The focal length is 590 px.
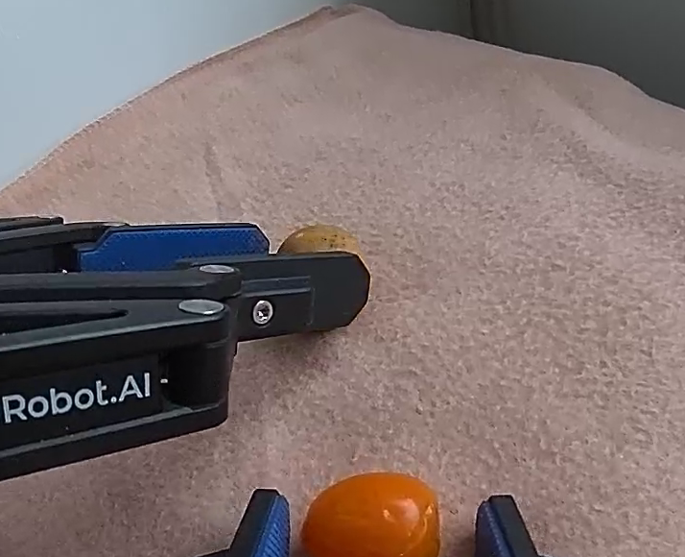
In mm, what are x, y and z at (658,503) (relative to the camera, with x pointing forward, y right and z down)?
(110, 70, 48)

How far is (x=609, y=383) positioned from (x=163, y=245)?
123 mm

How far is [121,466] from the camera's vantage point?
0.467ft

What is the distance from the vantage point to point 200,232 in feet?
0.540

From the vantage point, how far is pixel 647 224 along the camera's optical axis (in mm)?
171

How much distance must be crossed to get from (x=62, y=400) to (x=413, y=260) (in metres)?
0.121

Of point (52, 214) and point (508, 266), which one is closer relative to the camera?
point (508, 266)

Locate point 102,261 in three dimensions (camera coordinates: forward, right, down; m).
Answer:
(0.149, -0.064, -0.006)

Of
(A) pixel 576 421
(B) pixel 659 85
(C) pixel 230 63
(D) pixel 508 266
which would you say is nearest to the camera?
(A) pixel 576 421

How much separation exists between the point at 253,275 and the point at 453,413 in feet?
0.188

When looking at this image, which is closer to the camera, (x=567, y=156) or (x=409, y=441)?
(x=409, y=441)

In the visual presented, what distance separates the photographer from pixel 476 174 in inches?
7.81

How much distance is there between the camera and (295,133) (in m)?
0.240

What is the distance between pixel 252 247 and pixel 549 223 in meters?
0.091

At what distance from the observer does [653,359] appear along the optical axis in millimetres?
135

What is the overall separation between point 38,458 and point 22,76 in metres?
0.228

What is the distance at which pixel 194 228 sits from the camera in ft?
0.540

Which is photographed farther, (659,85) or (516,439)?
(659,85)

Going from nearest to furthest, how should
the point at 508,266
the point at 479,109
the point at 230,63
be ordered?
the point at 508,266
the point at 479,109
the point at 230,63

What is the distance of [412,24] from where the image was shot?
0.400m

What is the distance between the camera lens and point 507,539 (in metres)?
0.096

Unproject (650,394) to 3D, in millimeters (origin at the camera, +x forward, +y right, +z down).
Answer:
(129, 75, 27)

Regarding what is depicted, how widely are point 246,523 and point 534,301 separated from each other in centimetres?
9.9
